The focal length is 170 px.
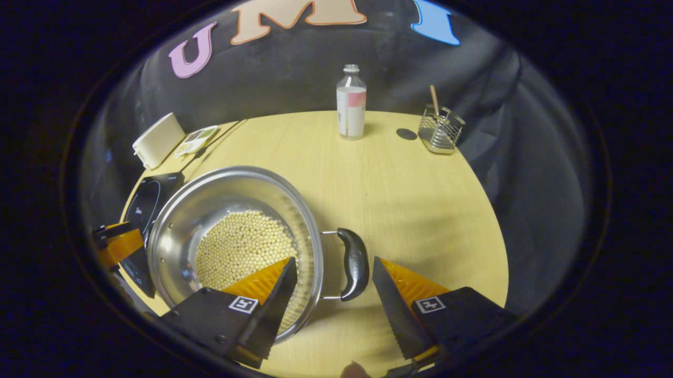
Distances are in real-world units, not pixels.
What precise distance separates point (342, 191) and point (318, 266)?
0.168 meters

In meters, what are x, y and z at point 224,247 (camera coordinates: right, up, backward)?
(-0.180, -0.098, -0.213)

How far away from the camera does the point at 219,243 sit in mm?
215

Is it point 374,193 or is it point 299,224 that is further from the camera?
point 374,193

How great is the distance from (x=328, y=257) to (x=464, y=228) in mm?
229

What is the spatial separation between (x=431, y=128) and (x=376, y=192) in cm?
22.0

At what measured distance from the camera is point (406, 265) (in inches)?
7.78

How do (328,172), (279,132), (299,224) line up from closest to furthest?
(299,224), (328,172), (279,132)

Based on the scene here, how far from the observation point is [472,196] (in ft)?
0.866

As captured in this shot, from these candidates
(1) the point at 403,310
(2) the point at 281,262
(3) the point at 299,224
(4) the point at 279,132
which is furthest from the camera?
(4) the point at 279,132

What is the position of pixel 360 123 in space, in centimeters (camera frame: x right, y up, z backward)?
(5.1, 17.3, -34.5)

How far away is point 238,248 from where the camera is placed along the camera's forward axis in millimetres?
214

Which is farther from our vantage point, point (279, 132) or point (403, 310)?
point (279, 132)

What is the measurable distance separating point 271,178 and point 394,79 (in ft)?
1.515

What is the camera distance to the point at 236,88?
0.376 m

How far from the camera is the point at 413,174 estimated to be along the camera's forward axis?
0.996ft

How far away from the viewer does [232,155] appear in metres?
0.366

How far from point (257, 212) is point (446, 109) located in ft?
1.585

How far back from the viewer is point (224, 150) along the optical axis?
381 millimetres

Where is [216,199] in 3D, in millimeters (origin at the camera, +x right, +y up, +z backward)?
(-198, -12, -225)

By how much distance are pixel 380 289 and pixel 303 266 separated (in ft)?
0.334

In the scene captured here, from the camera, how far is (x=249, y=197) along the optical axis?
0.234m

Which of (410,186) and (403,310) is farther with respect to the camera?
(410,186)
